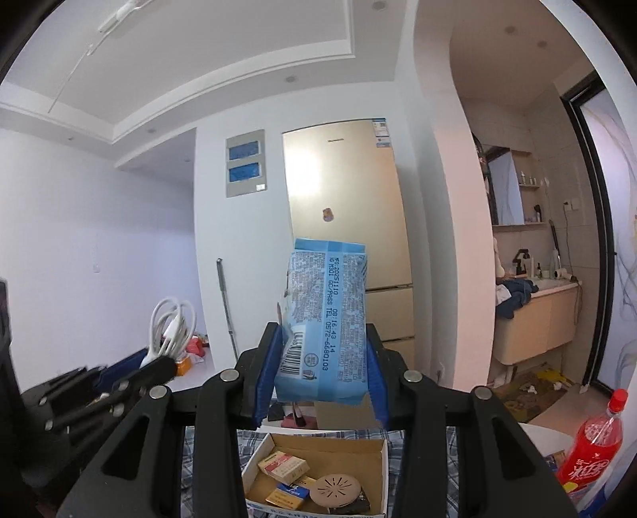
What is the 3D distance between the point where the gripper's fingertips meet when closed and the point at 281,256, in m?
1.552

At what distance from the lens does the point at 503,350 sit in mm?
1060

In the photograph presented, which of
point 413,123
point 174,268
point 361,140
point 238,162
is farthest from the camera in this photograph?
point 174,268

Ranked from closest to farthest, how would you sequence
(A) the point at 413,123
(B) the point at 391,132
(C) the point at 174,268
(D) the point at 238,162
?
(A) the point at 413,123 < (B) the point at 391,132 < (D) the point at 238,162 < (C) the point at 174,268

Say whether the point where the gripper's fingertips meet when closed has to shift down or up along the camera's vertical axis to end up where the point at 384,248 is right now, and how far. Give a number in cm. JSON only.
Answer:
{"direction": "up", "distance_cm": 11.5}

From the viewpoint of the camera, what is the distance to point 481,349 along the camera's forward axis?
41.74 inches

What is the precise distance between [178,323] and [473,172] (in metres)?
1.370

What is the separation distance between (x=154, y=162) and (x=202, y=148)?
1.057m

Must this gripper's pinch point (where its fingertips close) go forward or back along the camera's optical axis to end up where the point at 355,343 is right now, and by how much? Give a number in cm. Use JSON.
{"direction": "back", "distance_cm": 3.3}

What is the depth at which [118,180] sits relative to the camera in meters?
2.023

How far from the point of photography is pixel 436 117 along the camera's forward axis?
1.033 metres

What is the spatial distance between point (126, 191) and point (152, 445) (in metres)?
3.241

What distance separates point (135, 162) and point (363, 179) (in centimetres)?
261.7

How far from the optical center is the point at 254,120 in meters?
1.644

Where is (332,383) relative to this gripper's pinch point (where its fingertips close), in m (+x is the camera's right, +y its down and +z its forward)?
(0.005, 0.010, -0.041)

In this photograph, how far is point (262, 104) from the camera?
5.339 ft

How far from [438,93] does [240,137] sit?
1.452 m

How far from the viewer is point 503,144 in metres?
1.316

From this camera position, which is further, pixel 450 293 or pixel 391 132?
pixel 391 132

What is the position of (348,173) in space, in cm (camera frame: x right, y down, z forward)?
(14.3, -42.3, 105.8)

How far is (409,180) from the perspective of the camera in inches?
59.67

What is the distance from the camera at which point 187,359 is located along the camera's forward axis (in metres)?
2.414

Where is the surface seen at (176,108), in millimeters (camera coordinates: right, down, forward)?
(-1156, -1297, 1451)

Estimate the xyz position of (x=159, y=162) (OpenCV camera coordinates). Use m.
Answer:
(-1.852, -1.207, 2.232)

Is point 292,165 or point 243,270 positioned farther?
point 243,270

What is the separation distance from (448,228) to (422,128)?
0.635 m

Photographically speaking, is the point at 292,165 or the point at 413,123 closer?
the point at 292,165
